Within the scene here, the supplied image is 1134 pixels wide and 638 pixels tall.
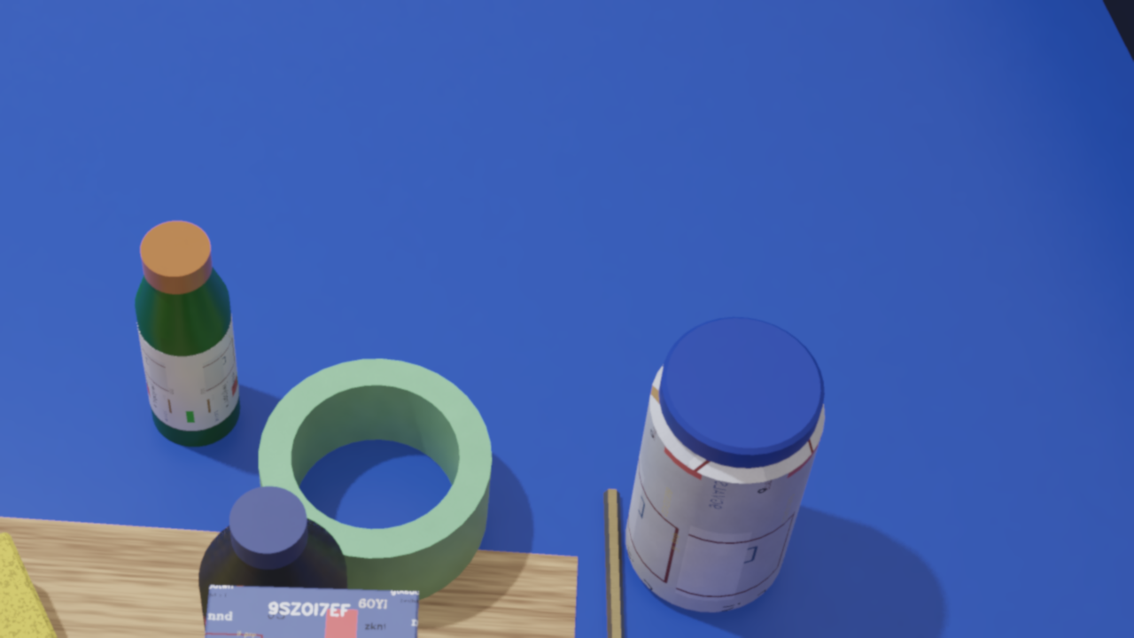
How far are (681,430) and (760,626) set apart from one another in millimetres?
148

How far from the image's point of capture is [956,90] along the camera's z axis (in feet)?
4.00

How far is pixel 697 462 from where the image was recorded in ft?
3.04

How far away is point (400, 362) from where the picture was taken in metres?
1.03

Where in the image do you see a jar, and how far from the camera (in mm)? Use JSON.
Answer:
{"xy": [724, 462], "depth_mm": 919}

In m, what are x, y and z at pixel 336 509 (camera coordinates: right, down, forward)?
(-0.108, 0.089, 1.044)

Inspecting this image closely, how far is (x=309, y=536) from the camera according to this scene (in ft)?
2.91

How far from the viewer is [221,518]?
1037mm

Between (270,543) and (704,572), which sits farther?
(704,572)

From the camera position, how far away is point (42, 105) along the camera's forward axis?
1.17 m

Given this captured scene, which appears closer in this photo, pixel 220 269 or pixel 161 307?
pixel 161 307

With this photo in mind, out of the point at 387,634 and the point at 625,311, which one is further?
the point at 625,311

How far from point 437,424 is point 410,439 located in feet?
0.11

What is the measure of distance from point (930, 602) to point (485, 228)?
0.30 m

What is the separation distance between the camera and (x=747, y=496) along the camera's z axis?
93.4cm

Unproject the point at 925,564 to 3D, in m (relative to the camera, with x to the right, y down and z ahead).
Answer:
(0.169, 0.116, 1.048)

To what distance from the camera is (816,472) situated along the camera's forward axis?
1073 millimetres

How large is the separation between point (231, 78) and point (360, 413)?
240 mm
